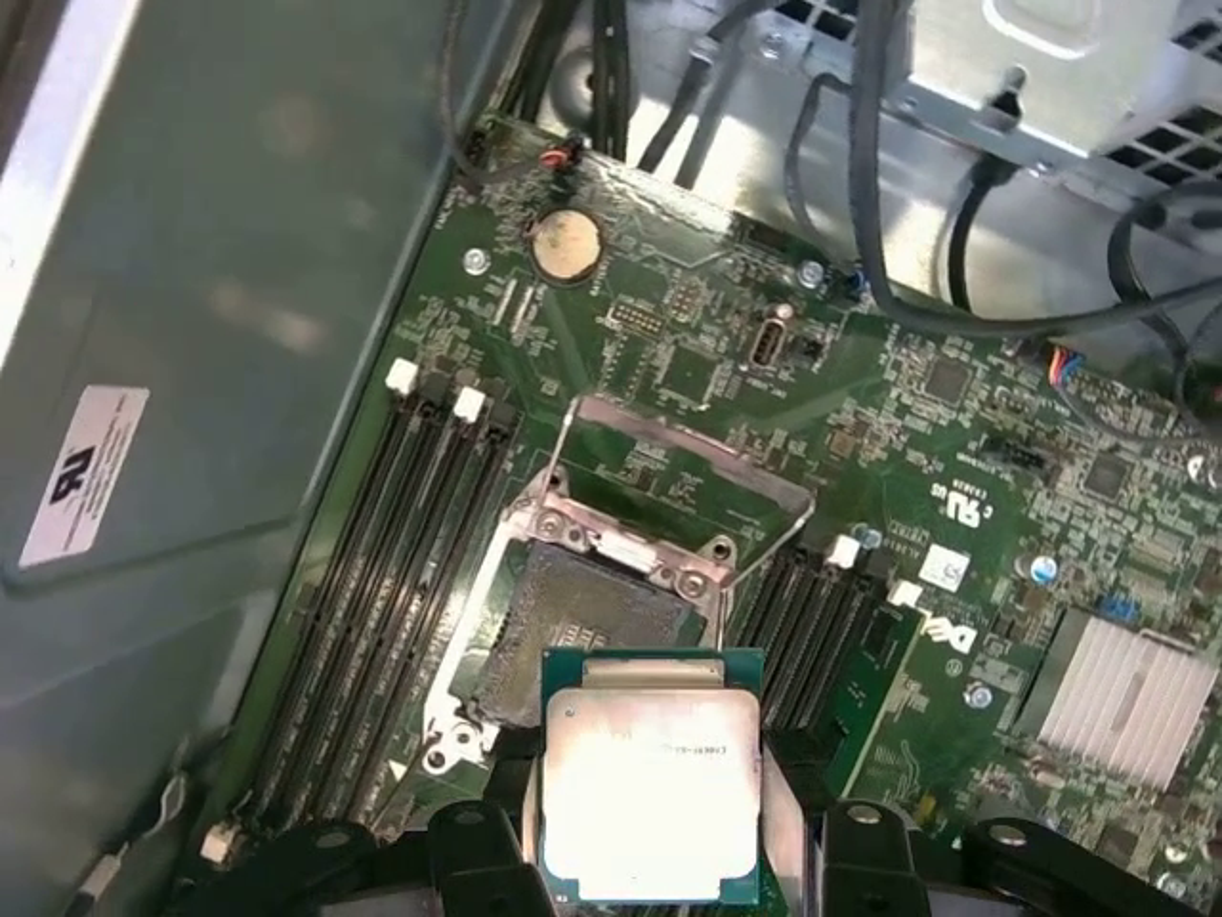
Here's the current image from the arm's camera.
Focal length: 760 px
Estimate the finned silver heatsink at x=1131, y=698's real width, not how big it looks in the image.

The finned silver heatsink at x=1131, y=698 is approximately 4.8 centimeters in width.

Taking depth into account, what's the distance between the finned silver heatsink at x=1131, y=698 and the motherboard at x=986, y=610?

The direct distance between the finned silver heatsink at x=1131, y=698 and the motherboard at x=986, y=610 works out to 4.9 centimeters.

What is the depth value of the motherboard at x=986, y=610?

Along the camera's viewing axis, the motherboard at x=986, y=610 is 23.7 centimeters out.

